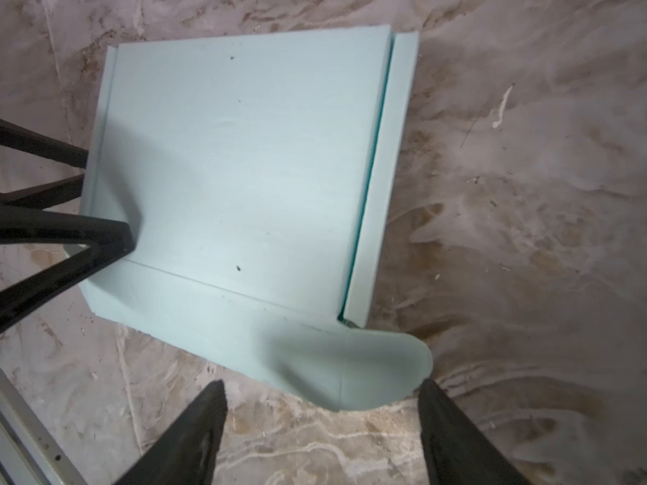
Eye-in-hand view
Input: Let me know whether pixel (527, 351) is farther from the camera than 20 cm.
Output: no
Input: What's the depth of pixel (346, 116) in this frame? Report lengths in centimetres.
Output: Depth: 9.8 cm.
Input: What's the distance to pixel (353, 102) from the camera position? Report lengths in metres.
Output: 0.097 m.
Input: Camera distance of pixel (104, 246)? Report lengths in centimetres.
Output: 12.1 cm or so.
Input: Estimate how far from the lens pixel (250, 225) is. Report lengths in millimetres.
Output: Close to 108 mm.
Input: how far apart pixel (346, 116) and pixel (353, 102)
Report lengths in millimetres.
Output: Close to 5 mm.
